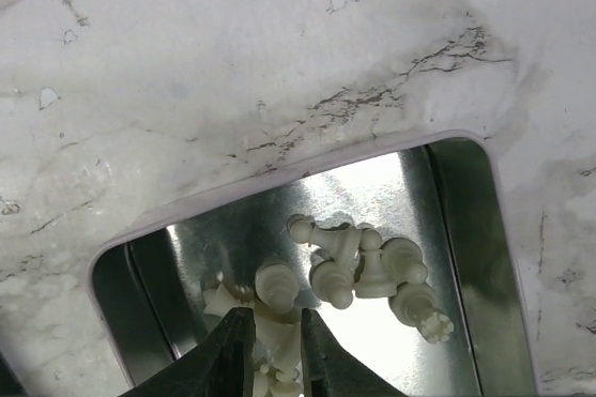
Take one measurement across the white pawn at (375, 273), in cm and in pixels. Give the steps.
True size: about 2.4 cm
Opposite edges: (375, 231), (375, 298)
Size in the image = 298 - 231 = 67 px
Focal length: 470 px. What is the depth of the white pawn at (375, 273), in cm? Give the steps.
Distance = focal length * true size / size in the image = 470 * 2.4 / 67 = 16.8 cm
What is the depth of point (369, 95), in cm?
16.4
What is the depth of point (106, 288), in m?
0.132
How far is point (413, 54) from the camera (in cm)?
16.2
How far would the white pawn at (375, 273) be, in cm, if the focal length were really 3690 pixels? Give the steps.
Distance = focal length * true size / size in the image = 3690 * 2.4 / 67 = 132.2 cm
